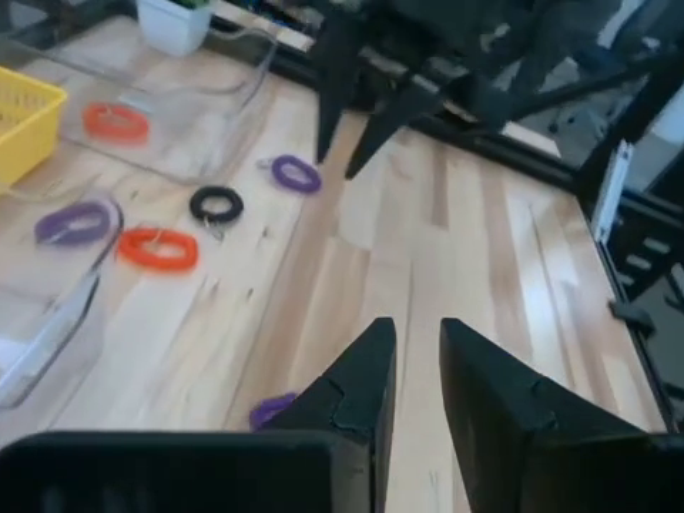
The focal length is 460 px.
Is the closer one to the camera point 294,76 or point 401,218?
point 401,218

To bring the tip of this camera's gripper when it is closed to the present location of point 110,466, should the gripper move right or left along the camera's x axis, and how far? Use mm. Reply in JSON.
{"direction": "left", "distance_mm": 37}

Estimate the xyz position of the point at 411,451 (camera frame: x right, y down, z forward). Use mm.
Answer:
(52, 145, 339)

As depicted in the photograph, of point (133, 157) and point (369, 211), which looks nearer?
point (133, 157)

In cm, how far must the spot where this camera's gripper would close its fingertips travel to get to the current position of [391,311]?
32.4

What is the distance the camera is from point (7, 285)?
33.9cm

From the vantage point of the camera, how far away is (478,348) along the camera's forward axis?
8.6cm

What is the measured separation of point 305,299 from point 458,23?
0.806ft

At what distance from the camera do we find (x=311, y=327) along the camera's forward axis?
39.1 centimetres

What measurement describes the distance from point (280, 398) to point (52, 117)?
303mm

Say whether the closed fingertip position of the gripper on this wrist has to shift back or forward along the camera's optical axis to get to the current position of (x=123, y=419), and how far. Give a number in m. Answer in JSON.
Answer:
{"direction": "forward", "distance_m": 0.190}

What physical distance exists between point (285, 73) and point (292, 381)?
50.2 cm

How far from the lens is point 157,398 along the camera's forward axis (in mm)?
313

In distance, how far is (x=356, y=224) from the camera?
505 mm

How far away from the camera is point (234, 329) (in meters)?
0.367

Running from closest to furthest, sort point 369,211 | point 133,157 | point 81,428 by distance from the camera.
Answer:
point 81,428 → point 133,157 → point 369,211

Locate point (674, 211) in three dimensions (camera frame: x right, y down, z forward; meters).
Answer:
(0.577, -0.078, 0.752)

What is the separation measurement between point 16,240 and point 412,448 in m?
0.337

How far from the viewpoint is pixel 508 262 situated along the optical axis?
21.28 inches

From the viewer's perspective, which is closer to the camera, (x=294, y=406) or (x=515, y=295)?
(x=294, y=406)

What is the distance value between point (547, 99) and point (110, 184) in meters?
0.570

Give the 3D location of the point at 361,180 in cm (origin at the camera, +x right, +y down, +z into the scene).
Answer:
(2.5, -9.3, 56.5)

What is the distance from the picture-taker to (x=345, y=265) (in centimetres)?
45.4

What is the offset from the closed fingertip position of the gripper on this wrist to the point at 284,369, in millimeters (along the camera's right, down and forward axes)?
(-62, 66, 247)

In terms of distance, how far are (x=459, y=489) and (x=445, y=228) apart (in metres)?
0.304

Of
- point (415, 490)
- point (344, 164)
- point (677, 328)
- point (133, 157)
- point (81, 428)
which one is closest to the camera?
point (81, 428)

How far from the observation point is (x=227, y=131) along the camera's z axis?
549mm
